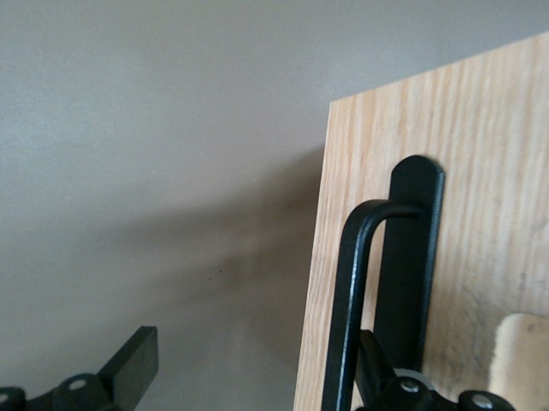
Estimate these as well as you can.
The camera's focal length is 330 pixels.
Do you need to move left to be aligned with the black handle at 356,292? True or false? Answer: False
